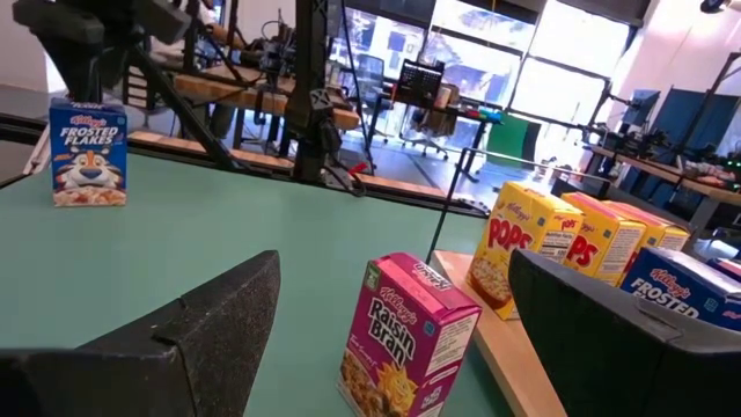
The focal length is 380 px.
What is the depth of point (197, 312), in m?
0.07
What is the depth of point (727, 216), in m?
2.96
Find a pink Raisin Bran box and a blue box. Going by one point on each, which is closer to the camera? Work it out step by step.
Pink Raisin Bran box: pixel (415, 319), depth ≈ 23.8 cm
Blue box: pixel (669, 278), depth ≈ 27.6 cm
Compare the depths: 23.8 < 27.6
Closer to the camera: pink Raisin Bran box
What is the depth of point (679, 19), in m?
3.54
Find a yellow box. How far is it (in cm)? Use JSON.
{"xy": [534, 224], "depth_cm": 35.0}
